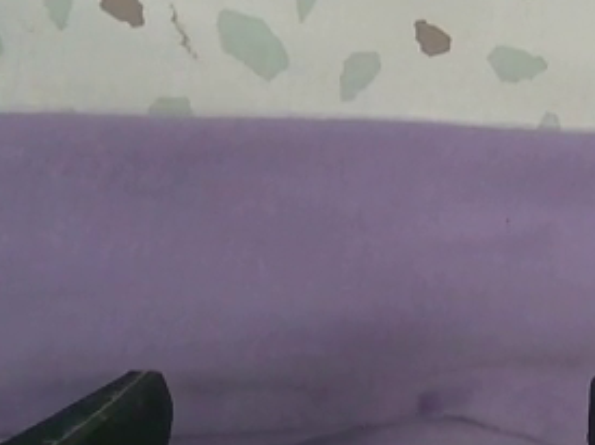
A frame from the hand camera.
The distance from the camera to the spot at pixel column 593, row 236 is 22.8 cm.
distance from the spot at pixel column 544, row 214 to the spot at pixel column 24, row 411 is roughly 13.9 cm
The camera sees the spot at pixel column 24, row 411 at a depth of 20.0 cm.
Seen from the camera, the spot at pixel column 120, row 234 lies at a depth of 20.8 cm.
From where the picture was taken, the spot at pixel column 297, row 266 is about 21.6 cm away.
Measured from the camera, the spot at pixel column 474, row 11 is 22.7 cm away.
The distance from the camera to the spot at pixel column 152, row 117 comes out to 21.3 cm.
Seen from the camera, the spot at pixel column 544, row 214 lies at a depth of 22.6 cm.
